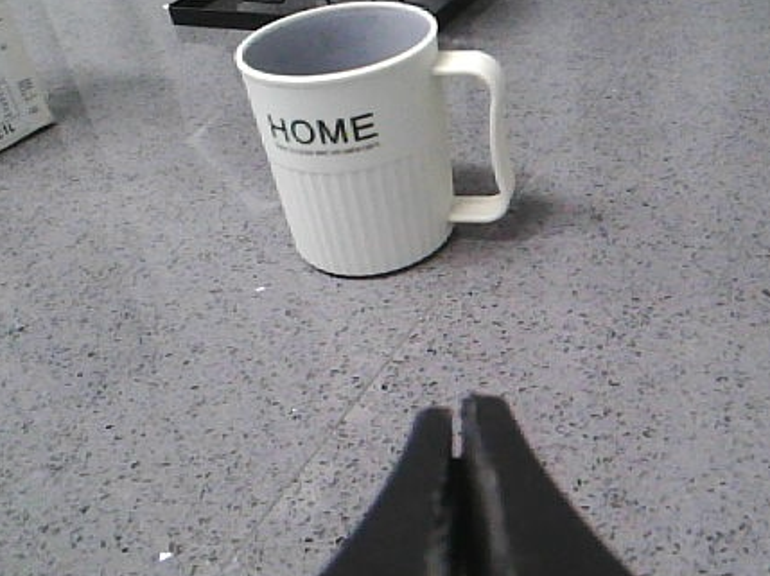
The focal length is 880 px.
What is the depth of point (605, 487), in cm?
27.0
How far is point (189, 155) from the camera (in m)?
0.501
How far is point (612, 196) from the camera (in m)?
0.405
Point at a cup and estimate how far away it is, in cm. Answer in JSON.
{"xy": [359, 140], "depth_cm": 33.6}
